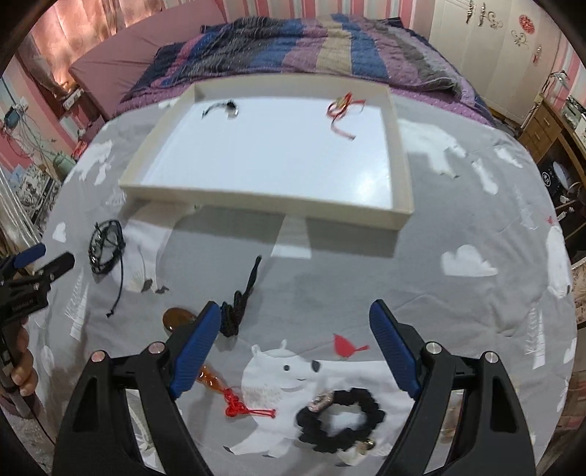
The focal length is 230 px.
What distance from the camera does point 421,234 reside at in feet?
0.66

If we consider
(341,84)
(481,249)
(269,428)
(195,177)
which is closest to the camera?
(269,428)

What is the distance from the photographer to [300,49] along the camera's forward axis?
88.1 cm

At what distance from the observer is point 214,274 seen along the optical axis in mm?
196

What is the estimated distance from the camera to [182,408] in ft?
0.47

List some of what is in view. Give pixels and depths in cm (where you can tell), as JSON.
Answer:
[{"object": "black multi-strand bracelet", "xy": [104, 253]}, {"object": "black beaded bracelet", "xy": [341, 421]}, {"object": "shallow white tray", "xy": [256, 193]}, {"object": "red knot charm", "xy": [238, 405], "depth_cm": 13.8}, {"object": "red ribbon bracelet", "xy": [342, 110]}, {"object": "black cord bracelet", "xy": [230, 105]}]

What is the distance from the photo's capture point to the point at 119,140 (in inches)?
12.23

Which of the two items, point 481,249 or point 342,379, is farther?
point 481,249

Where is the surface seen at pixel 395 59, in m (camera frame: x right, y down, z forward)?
(0.525, -0.938, 0.797)

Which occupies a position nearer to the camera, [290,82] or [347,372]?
[347,372]

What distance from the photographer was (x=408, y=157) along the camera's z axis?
0.788ft

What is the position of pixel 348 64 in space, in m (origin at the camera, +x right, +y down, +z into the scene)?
(0.245, -0.787, 0.761)

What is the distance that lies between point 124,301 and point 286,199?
0.20m

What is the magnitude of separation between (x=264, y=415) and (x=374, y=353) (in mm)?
106

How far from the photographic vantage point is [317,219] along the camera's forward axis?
0.698 feet

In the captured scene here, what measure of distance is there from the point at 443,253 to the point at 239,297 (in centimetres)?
19.9

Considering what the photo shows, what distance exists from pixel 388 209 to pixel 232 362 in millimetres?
183

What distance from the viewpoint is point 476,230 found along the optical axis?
0.645ft
